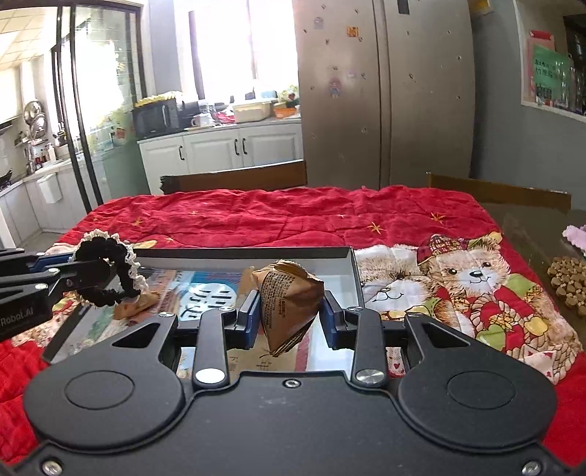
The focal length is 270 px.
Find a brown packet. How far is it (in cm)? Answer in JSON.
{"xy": [292, 293], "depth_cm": 12.6}
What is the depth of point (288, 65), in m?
1.84
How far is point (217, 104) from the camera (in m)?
1.96
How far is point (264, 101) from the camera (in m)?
1.75
